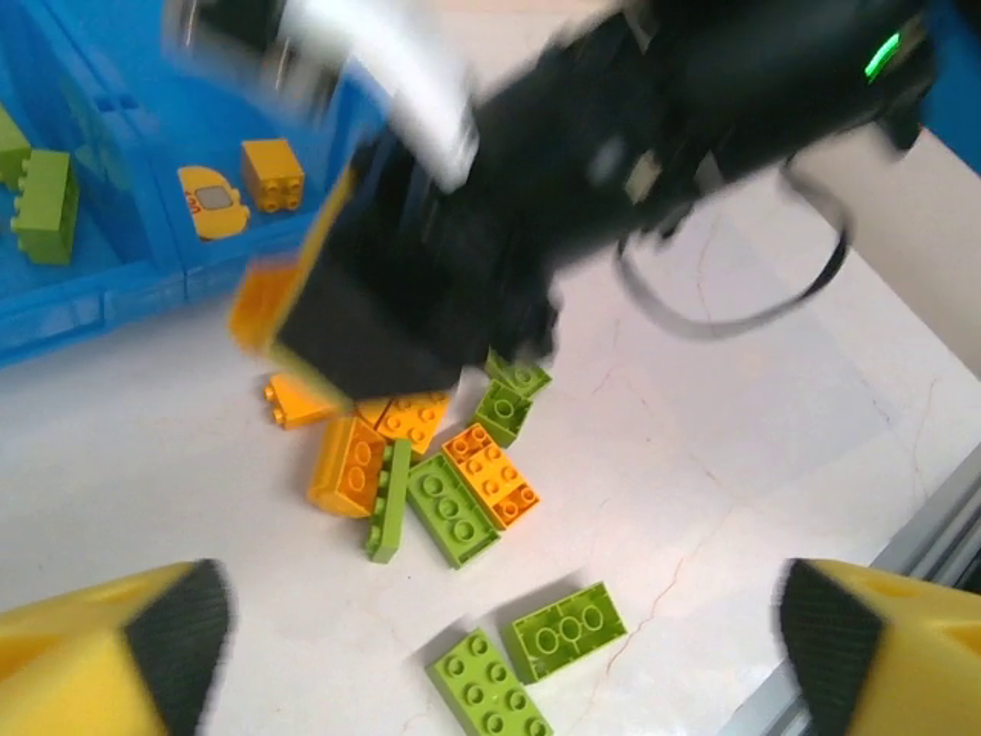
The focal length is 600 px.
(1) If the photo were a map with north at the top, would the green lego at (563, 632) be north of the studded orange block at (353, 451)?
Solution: no
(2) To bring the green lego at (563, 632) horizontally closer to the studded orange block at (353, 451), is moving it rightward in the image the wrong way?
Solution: yes
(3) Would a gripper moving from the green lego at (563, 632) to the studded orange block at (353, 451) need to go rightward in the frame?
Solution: no
